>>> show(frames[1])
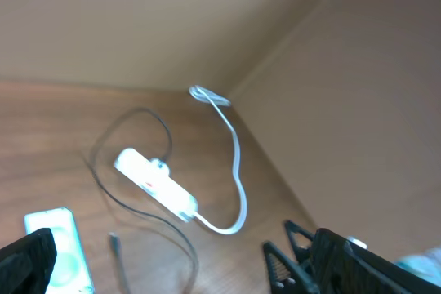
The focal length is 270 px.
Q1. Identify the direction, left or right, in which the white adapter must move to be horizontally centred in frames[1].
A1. right

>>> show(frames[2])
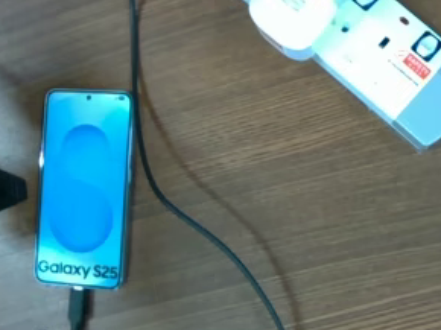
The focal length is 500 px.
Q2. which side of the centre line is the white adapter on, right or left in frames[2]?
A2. right

